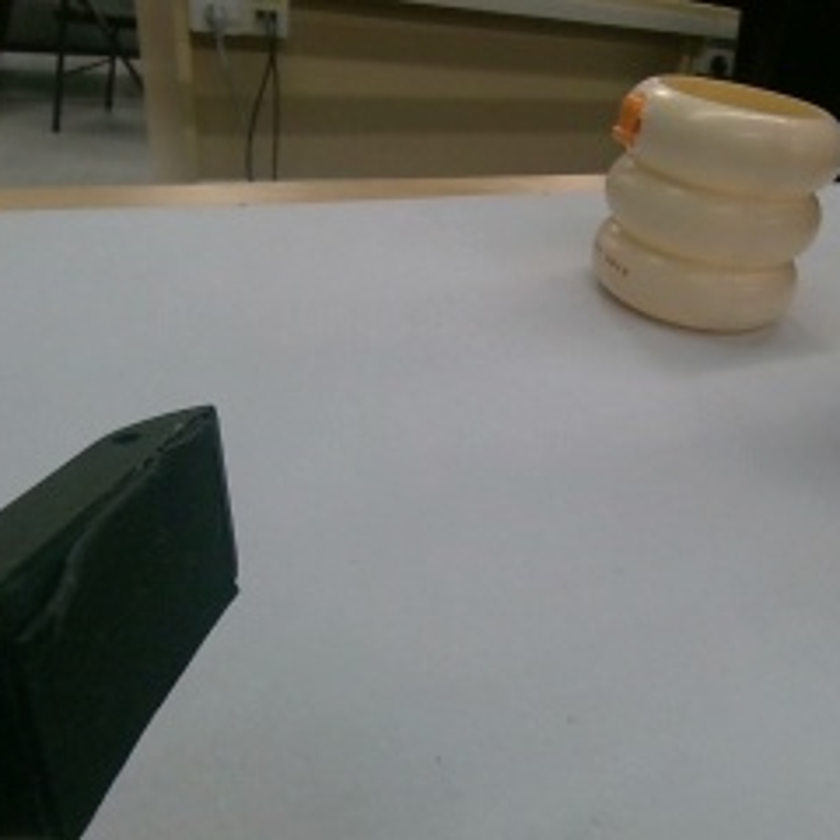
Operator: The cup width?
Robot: approx. 0.10m
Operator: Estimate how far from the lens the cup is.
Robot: approx. 0.33m
